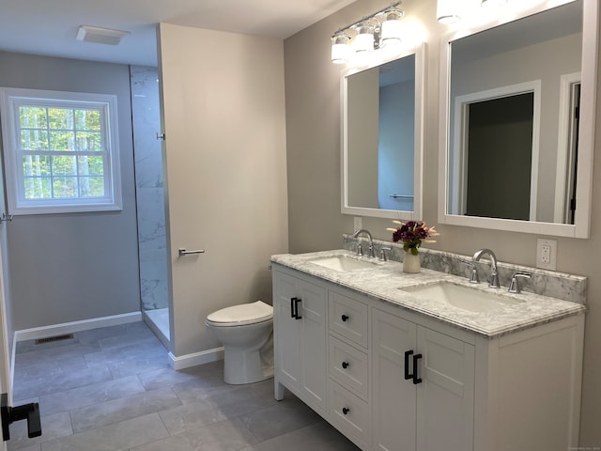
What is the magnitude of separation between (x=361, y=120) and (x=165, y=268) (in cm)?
261

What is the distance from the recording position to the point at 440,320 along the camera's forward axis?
1.62m

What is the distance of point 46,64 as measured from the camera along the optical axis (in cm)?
393

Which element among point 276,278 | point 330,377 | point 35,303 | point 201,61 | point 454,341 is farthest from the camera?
point 35,303

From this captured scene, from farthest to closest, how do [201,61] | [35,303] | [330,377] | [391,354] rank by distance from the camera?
[35,303] → [201,61] → [330,377] → [391,354]

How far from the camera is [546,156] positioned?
1885mm

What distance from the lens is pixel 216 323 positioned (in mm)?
2990

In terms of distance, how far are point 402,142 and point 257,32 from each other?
154 centimetres

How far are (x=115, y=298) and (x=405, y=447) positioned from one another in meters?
3.35

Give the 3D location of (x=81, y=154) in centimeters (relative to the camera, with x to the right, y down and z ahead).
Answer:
(-199, -64, 420)

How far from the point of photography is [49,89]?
13.0 feet

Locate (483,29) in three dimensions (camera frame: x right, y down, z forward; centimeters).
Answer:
(82, -87, 207)

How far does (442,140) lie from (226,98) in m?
1.76

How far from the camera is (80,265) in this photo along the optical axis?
4211 millimetres

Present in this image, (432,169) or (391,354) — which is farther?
(432,169)

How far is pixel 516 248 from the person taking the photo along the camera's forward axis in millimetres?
2010

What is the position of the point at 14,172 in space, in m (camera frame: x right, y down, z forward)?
(-2.41, -0.45, 3.90)

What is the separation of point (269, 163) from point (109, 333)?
2.14 m

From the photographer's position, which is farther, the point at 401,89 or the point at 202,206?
the point at 202,206

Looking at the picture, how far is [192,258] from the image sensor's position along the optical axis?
3.38m

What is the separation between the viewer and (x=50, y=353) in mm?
3689

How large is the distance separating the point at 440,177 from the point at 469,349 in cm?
105

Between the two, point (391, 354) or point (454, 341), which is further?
point (391, 354)
